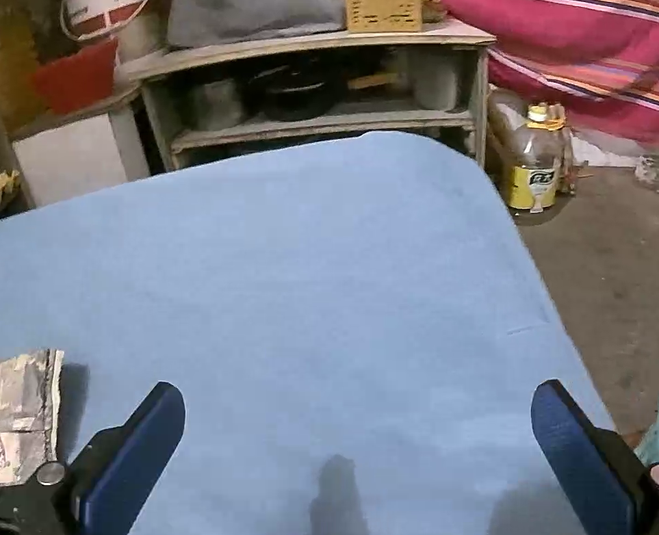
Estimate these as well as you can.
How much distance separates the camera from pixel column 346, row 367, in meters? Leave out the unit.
0.219
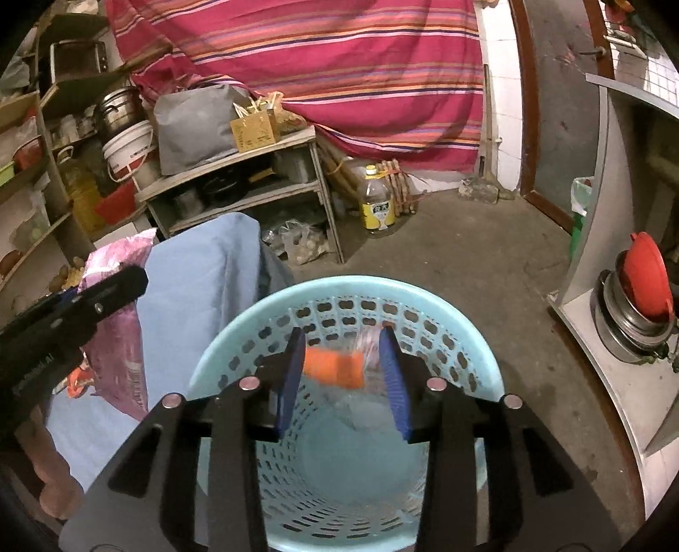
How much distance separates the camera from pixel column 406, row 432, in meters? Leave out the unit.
0.065
